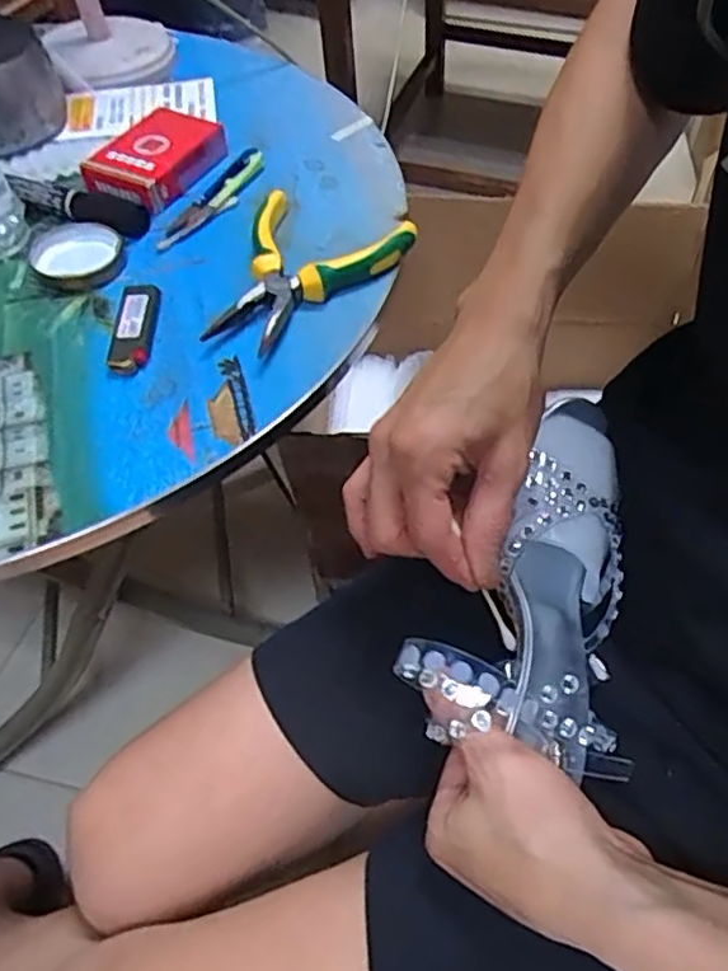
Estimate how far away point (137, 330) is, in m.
0.420
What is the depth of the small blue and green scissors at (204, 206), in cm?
50.5
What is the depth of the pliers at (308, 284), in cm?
45.1
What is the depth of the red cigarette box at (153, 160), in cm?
51.1
